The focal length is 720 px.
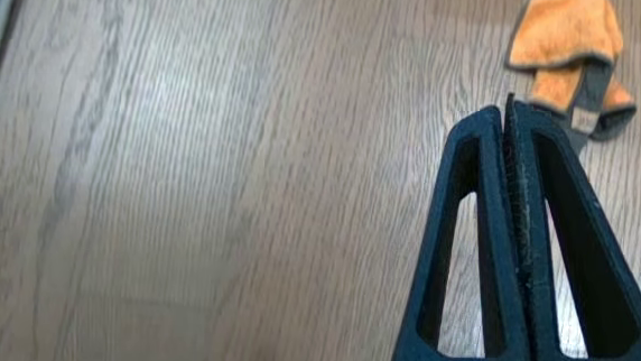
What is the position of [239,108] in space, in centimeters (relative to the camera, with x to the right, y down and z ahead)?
(-7.9, -7.4, 74.6)

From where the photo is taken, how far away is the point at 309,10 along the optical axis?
76.5cm

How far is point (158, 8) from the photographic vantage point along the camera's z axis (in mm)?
788

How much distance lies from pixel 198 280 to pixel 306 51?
0.252 metres

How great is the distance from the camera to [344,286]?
686 millimetres

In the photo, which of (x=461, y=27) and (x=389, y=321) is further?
(x=461, y=27)

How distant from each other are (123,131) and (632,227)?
0.511 m

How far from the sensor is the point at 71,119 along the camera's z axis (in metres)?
0.767

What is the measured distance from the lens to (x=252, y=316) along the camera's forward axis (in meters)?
0.691

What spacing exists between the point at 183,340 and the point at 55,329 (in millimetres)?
119

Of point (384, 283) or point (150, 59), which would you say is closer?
point (384, 283)

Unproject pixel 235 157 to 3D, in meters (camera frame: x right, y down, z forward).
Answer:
(-0.080, -0.024, 0.733)

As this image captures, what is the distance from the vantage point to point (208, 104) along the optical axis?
75.2 cm

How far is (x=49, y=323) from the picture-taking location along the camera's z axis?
2.352ft

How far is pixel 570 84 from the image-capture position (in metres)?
0.671

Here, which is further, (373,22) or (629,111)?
(373,22)

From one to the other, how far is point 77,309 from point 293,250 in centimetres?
20.4

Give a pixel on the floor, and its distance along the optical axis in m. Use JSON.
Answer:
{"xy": [230, 144], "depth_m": 0.737}

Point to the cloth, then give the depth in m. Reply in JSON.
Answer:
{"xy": [565, 33], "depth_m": 0.690}
